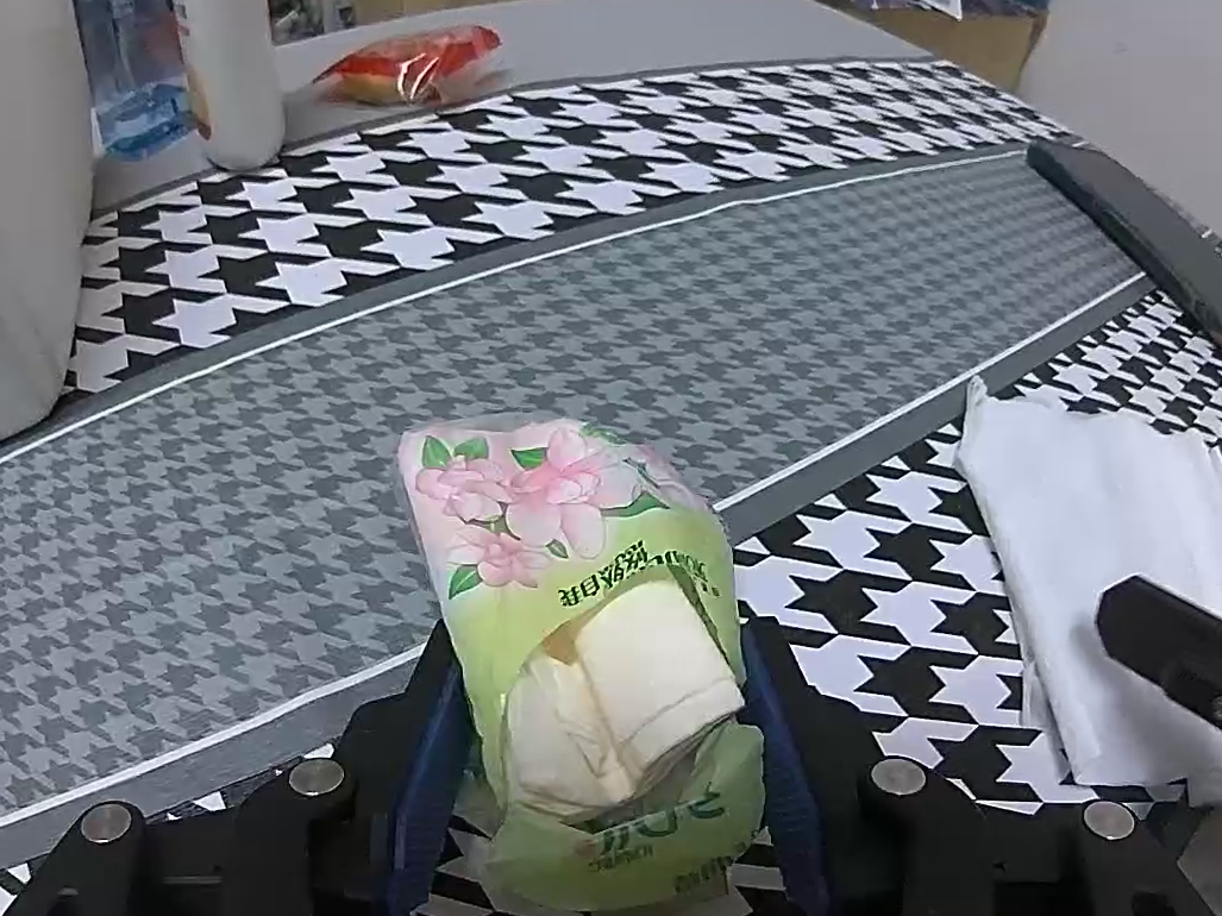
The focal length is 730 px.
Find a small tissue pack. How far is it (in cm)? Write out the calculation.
Position in the image: (582, 577)
Edges: (464, 682), (736, 623)
Apparent size = √((736 − 464)² + (682 − 623)²) = 278 px
Physical size ≈ 4.2 cm
Depth = focal length × physical size ÷ apparent size = 730 × 4.2 ÷ 278 = 11.0 cm
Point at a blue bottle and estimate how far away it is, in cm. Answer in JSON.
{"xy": [132, 51], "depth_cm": 24.2}
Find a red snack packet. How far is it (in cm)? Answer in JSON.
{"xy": [423, 67], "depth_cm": 28.4}
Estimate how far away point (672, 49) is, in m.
0.374
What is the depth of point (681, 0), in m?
0.460
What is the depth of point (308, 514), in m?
0.154
